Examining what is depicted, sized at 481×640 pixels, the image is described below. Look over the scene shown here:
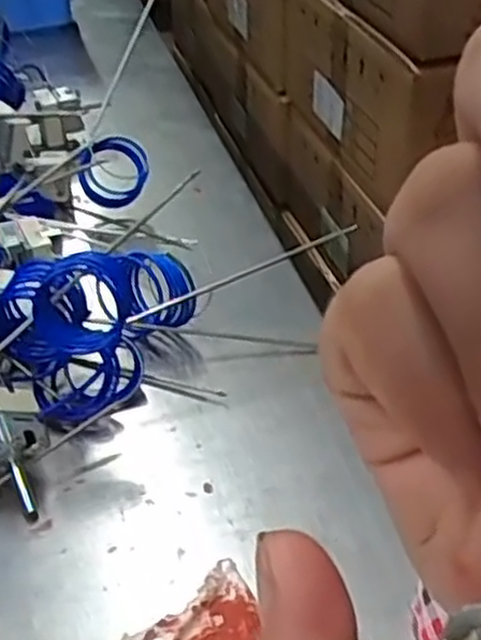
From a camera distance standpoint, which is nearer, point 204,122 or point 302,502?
point 302,502

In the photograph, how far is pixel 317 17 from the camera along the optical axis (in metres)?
1.088

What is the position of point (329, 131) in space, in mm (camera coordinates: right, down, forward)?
(122, -258, 1128)

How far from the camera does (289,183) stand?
1330 millimetres

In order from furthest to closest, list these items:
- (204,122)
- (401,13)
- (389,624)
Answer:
(401,13), (204,122), (389,624)

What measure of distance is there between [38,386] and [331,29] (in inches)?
31.34

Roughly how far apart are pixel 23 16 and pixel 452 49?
0.446 meters

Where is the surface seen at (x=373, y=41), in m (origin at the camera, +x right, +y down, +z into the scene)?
(0.152, -0.318, 0.948)

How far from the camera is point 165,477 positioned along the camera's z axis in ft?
1.234

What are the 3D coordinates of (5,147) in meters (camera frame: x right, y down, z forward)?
(-0.146, -0.107, 0.514)

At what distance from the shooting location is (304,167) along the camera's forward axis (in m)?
1.267

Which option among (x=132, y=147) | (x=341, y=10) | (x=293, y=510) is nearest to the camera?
(x=293, y=510)

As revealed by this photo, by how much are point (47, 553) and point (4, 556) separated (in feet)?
0.060

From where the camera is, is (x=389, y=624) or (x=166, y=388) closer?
(x=389, y=624)

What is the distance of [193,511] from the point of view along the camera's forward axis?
361 mm

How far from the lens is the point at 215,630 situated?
0.296 meters

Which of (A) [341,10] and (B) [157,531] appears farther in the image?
(A) [341,10]

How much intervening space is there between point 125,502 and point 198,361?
4.16 inches

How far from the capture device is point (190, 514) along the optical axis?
0.360 metres

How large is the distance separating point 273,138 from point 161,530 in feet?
3.413

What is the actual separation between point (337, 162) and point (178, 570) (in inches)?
34.44

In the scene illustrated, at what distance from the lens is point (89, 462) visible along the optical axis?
0.399 metres

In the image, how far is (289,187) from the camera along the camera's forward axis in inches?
52.58
